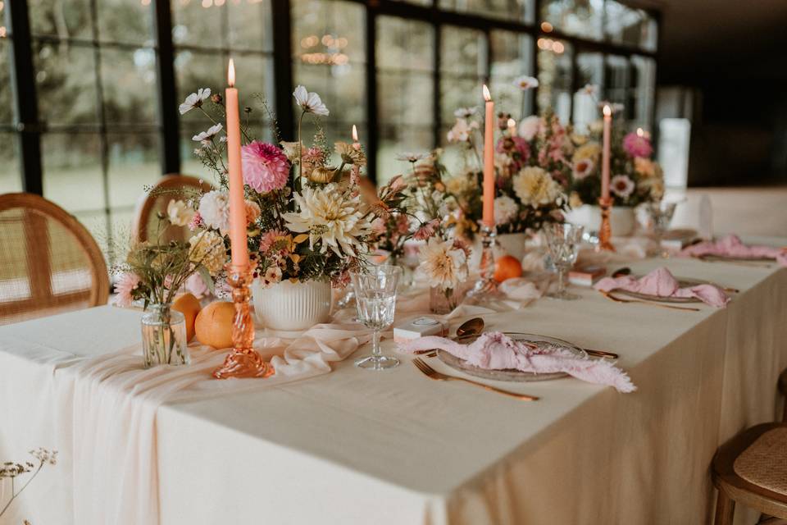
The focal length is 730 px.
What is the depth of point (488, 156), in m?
1.619
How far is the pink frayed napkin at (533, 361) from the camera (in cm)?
108.4
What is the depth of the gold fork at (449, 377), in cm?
107.5
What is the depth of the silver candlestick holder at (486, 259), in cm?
165.1
